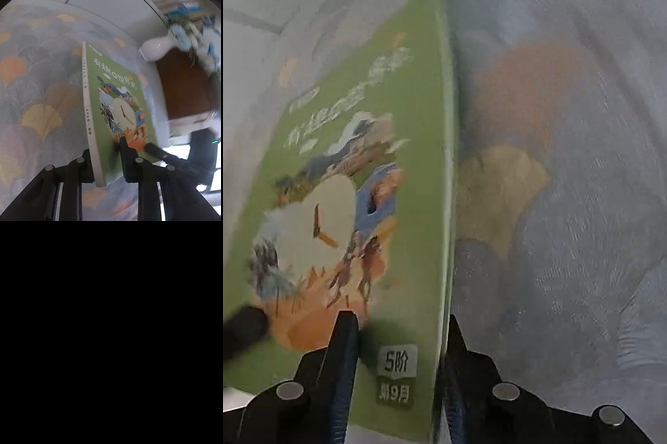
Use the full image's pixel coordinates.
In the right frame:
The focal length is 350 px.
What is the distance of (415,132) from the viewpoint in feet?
0.461

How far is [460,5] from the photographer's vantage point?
15.4 centimetres

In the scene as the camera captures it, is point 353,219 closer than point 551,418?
No

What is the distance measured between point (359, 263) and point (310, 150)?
0.312 feet

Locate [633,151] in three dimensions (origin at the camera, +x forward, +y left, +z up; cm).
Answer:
(9.9, -6.0, 2.2)

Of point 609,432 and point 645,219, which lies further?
point 645,219

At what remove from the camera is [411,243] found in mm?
123

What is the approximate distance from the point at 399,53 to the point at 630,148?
0.411 feet

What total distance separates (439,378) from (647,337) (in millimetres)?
65

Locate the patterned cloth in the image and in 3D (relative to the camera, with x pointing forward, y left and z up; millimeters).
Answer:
(645, 201), at (93, -61, 6)

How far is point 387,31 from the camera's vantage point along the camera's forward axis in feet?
0.603

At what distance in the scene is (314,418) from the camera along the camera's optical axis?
7.0cm

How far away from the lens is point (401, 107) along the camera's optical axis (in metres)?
0.152

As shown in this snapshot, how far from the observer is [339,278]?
0.139 m

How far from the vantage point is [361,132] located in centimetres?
16.6

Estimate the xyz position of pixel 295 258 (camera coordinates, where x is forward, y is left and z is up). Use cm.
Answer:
(16.4, 7.5, -1.8)

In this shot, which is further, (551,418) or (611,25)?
(611,25)
